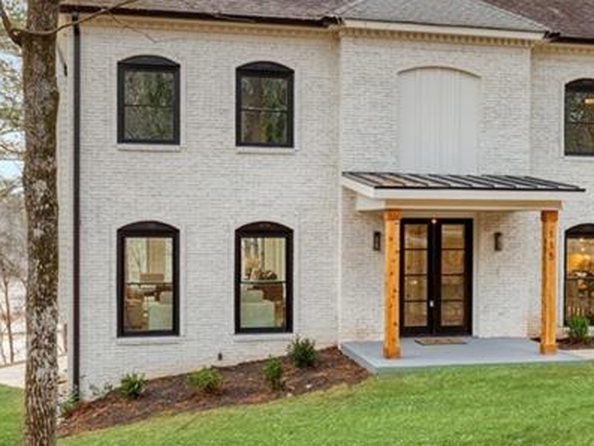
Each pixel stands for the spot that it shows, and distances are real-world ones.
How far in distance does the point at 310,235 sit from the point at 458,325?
2968 millimetres

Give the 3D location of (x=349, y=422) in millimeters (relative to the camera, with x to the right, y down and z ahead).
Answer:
(578, 2088, 9426)

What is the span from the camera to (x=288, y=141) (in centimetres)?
1408

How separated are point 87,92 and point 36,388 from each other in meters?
8.29

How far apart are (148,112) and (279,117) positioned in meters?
1.98

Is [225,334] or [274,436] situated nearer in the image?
[274,436]

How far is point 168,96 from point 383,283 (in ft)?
14.5

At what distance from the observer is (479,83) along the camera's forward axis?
560 inches

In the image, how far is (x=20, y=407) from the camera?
13.8m

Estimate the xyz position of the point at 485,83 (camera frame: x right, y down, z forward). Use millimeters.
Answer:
(3133, -2324, 14212)

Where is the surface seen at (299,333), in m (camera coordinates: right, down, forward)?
(0.09, 1.72, 14.15)

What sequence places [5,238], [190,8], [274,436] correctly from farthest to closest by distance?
1. [5,238]
2. [190,8]
3. [274,436]

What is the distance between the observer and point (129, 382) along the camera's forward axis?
1311 centimetres

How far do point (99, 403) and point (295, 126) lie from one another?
195 inches

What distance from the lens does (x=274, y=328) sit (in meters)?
14.2

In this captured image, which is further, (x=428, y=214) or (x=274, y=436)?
(x=428, y=214)

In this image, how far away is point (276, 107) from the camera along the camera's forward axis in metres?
14.1

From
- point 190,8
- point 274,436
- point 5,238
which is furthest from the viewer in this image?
point 5,238

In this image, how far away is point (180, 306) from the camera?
45.7 ft

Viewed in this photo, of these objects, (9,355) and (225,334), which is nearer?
(225,334)

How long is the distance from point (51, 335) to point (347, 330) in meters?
8.60

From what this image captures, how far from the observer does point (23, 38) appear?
18.8 ft

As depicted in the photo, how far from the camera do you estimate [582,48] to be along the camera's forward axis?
1475 centimetres
